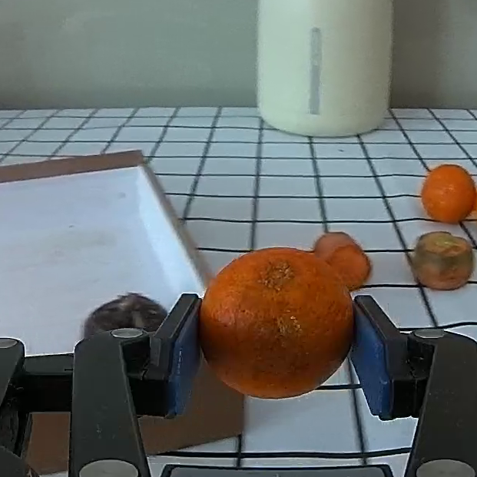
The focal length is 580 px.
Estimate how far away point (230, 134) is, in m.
0.56
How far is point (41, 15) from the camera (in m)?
0.64
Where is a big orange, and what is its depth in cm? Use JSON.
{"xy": [274, 319], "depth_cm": 12.6}
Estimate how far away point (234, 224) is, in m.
0.38
